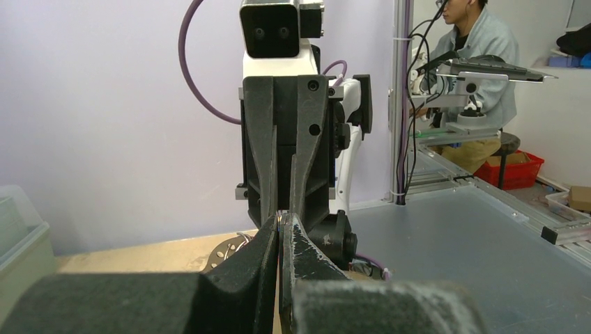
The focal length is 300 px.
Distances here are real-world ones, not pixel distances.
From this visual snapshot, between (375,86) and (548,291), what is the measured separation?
519 millimetres

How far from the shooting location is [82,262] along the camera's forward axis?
67.6 centimetres

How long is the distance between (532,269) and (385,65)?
512 mm

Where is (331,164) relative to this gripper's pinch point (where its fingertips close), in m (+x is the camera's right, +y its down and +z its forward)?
(0.032, -0.028, 0.079)

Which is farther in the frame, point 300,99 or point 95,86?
point 95,86

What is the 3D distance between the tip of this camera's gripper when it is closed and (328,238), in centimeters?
30.9

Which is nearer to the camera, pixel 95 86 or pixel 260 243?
pixel 260 243

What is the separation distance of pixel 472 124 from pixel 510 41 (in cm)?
50.6

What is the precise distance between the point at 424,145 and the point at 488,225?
641 millimetres

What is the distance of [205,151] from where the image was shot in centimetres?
71.9

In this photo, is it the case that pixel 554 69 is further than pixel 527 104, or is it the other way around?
pixel 527 104

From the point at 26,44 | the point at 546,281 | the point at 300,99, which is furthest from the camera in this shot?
the point at 26,44

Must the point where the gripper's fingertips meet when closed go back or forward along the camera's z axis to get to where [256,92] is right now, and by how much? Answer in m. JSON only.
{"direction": "forward", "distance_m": 0.060}

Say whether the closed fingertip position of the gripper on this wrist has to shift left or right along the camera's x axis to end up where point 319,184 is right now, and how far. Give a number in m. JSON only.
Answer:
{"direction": "right", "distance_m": 0.022}

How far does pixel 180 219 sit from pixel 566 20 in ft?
10.64

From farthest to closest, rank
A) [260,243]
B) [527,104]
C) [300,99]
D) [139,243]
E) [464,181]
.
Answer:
[527,104], [464,181], [139,243], [300,99], [260,243]

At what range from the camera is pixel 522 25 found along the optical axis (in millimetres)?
2369

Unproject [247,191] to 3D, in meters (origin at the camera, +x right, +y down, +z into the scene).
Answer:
(-0.041, 0.017, 0.234)

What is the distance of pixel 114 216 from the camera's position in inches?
29.33

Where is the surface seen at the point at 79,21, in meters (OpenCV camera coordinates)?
(-0.441, -0.297, 0.592)

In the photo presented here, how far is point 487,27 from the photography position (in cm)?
145.2

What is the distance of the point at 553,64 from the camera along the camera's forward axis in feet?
8.00

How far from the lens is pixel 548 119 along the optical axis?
8.145ft

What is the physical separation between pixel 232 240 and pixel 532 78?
2.429 ft

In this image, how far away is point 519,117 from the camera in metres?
2.77

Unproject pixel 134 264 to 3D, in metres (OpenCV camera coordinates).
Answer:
(-0.368, 0.211, 0.659)

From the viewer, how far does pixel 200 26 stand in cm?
62.4
